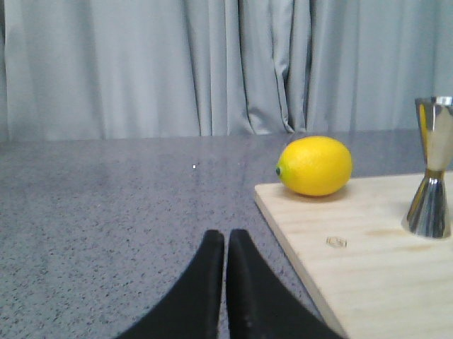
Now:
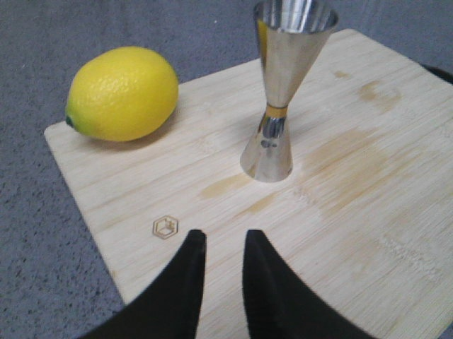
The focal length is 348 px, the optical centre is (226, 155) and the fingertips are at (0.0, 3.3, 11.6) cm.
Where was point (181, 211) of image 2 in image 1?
[349, 237]
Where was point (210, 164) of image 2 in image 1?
[374, 220]
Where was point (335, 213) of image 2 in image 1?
out of view
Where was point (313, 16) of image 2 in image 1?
out of view
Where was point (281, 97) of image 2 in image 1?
[438, 159]
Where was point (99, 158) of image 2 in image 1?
[290, 202]
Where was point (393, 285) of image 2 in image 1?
out of view
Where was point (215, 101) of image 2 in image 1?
[379, 190]
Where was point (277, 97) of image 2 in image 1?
[434, 160]
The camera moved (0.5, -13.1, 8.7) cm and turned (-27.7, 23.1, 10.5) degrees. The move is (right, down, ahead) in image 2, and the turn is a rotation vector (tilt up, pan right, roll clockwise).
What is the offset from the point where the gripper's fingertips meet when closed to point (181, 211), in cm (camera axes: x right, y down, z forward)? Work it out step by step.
Same point in image 1: (349, 237)
Lens distortion: small
With the camera's turn undone = (349, 237) rotated by (27.7, -23.1, -10.5) degrees = (199, 54)
Shift in y = 54 − 211 = -157 px
Pixels from centre = 54 − 155 = -101 px
Depth = (focal length × move down − pixels from centre × move ahead) ÷ shift = (348 × (-13.1) − (-101) × 8.7) ÷ (-157) = (-4558.8 − (-878.7)) ÷ (-157) = -3680.1 ÷ (-157) = 23.4 cm
Right of the camera = (x − centre x) × depth ÷ focal length = (181 − 226) × 23.4 ÷ 348 = -3.0 cm
Down from the camera = (y − centre y) × depth ÷ focal length = (211 − 155) × 23.4 ÷ 348 = 3.8 cm
From the fingertips = (right, down, depth) − fingertips = (-3.0, 3.8, 23.4) − (0.0, 3.3, 11.6) = (-3.0, 0.5, 11.8) cm
Would closing now pinch that exact spot? no
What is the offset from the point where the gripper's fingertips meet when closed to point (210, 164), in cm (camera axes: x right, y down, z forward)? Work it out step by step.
Same point in image 1: (374, 220)
Lens distortion: small
With the camera's turn undone = (374, 220) rotated by (27.7, -23.1, -10.5) degrees = (220, 33)
Shift in y = 33 − 164 = -131 px
Pixels from centre = 33 − 155 = -122 px
Depth = (focal length × move down − pixels from centre × move ahead) ÷ shift = (348 × (-13.1) − (-122) × 8.7) ÷ (-131) = (-4558.8 − (-1061.4)) ÷ (-131) = -3497.4 ÷ (-131) = 26.7 cm
Right of the camera = (x − centre x) × depth ÷ focal length = (210 − 226) × 26.7 ÷ 348 = -1.2 cm
Down from the camera = (y − centre y) × depth ÷ focal length = (164 − 155) × 26.7 ÷ 348 = 0.7 cm
From the fingertips = (right, down, depth) − fingertips = (-1.2, 0.7, 26.7) − (0.0, 3.3, 11.6) = (-1.2, -2.6, 15.1) cm
Would closing now pinch that exact spot? no
